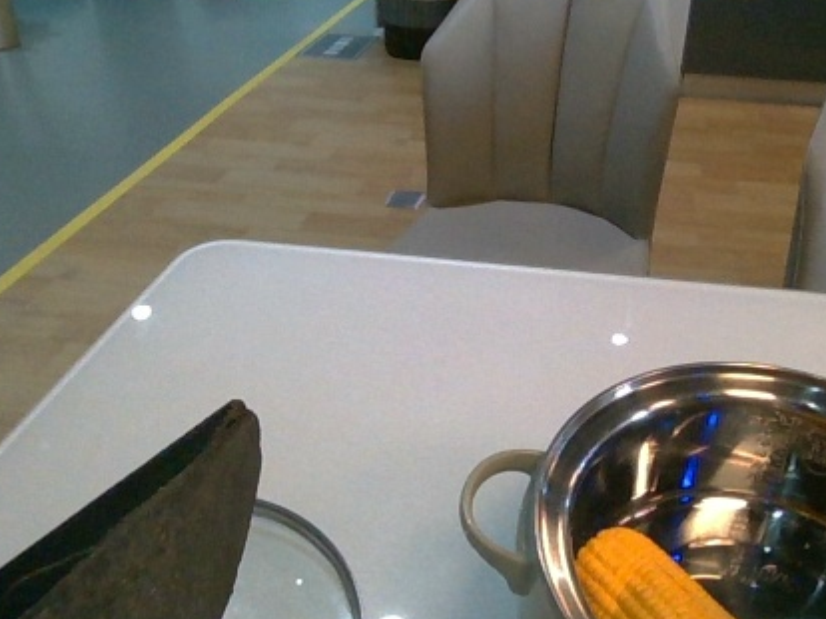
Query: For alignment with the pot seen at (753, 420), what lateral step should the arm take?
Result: Right: 12.7 cm.
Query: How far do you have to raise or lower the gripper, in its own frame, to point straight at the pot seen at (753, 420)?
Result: Down: 22.8 cm.
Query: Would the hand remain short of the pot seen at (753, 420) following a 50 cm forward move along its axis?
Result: No.
